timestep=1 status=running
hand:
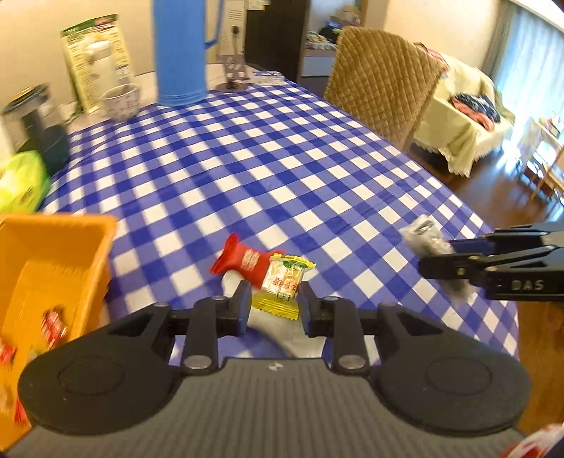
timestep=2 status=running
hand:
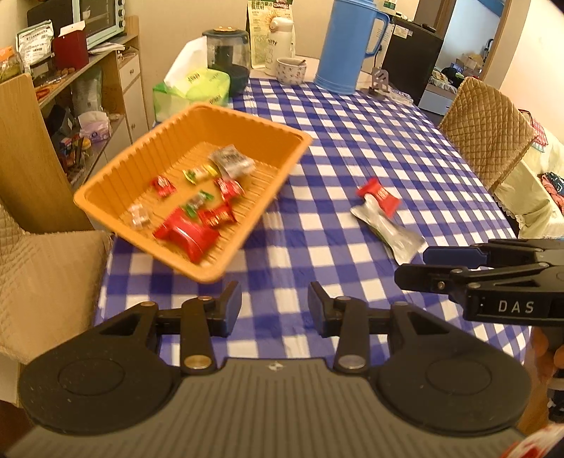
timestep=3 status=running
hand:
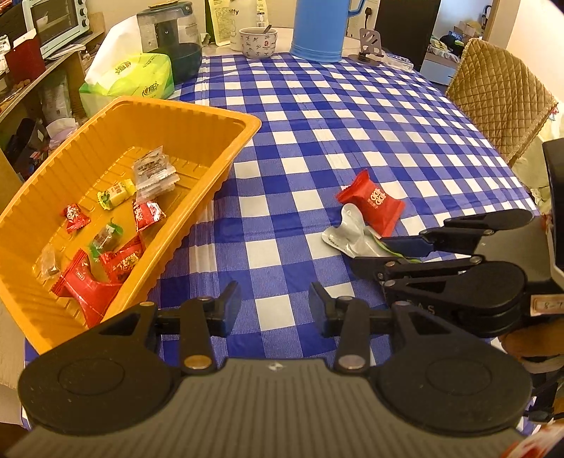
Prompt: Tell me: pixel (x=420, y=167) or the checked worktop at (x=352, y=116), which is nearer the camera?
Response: pixel (x=420, y=167)

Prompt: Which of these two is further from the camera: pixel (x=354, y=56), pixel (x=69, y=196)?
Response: pixel (x=354, y=56)

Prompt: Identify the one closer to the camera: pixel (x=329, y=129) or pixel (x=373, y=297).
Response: pixel (x=373, y=297)

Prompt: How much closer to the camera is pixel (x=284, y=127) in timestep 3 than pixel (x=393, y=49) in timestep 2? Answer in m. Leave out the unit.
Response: 0.581

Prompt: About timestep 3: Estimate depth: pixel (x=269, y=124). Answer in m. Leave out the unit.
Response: 0.350

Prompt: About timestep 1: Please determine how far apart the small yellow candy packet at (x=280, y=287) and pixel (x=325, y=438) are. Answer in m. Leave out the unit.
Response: 0.112

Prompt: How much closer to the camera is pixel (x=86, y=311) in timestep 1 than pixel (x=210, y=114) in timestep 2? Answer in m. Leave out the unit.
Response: 0.245

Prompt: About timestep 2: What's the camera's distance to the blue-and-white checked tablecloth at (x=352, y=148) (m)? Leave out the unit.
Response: 0.489

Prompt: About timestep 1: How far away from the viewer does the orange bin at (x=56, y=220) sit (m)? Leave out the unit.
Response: 0.207

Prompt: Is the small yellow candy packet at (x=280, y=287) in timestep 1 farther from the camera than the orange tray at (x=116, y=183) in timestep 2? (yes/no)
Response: No.

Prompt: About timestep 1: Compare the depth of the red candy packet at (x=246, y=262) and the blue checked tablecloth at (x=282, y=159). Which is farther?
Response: blue checked tablecloth

